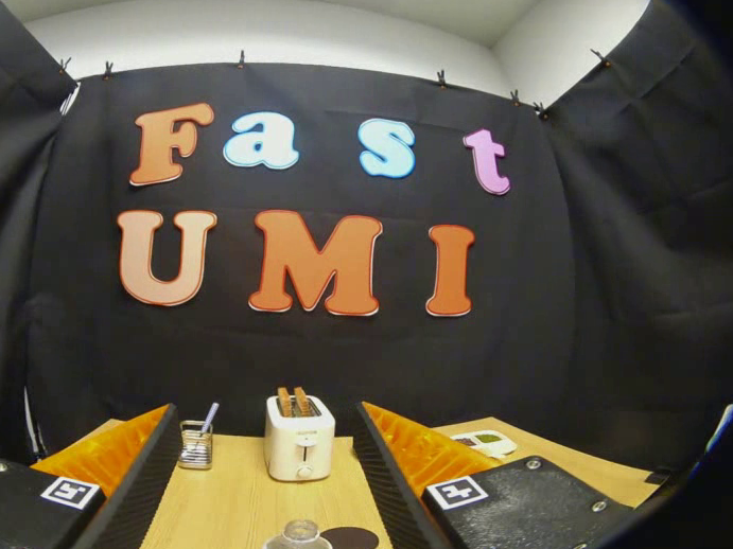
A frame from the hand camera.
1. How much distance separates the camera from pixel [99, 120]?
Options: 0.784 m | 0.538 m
0.784 m
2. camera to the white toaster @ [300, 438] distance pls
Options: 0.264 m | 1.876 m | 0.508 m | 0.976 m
0.508 m
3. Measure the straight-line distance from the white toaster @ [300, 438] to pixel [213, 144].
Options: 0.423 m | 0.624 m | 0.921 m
0.921 m
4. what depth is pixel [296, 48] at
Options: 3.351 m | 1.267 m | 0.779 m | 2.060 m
1.267 m
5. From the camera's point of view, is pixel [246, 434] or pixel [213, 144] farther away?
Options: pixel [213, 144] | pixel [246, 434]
pixel [213, 144]
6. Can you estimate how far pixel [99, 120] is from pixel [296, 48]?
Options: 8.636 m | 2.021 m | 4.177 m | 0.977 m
0.977 m
